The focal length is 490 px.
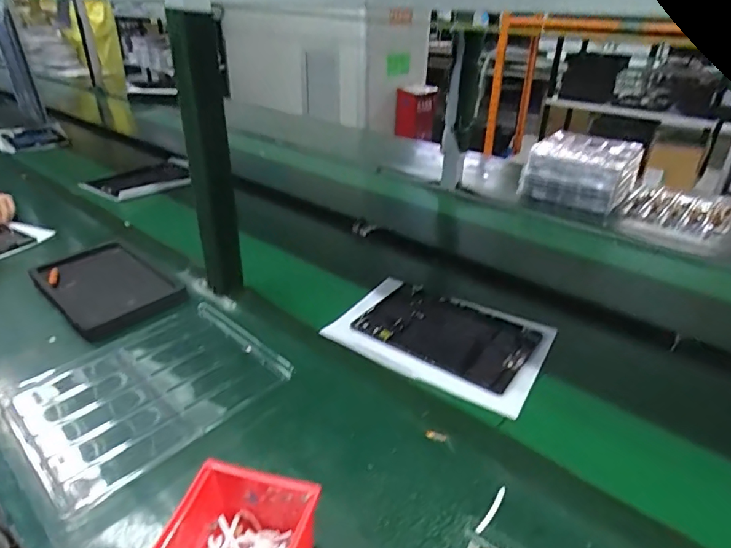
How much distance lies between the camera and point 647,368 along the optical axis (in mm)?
765

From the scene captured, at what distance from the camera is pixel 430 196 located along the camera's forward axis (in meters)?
1.408

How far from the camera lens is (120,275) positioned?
0.834 metres

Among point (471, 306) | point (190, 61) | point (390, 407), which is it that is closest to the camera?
point (390, 407)

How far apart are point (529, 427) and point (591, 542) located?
5.33 inches

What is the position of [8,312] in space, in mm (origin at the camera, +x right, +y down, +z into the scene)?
(-579, 63, 791)

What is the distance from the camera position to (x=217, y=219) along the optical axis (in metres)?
0.764

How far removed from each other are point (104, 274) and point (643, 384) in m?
0.908

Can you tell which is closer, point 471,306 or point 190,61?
point 190,61

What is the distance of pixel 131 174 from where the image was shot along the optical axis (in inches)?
53.53

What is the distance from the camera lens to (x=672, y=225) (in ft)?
3.874

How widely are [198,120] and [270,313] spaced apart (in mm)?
303

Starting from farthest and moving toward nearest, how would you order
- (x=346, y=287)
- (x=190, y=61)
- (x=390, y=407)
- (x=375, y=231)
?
(x=375, y=231) → (x=346, y=287) → (x=190, y=61) → (x=390, y=407)

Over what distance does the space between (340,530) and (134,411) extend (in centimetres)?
28.7

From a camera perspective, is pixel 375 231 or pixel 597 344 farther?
pixel 375 231

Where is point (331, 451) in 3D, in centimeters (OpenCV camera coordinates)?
(-3.7, 18.9, 51.9)

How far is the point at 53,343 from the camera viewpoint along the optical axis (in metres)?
0.694

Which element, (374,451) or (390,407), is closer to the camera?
(374,451)

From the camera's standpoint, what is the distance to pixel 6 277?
87.2 centimetres

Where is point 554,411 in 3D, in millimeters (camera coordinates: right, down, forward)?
(220, 161, 566)

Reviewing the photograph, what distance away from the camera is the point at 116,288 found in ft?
2.564

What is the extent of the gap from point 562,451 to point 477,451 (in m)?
0.092

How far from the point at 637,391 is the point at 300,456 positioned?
1.857 ft
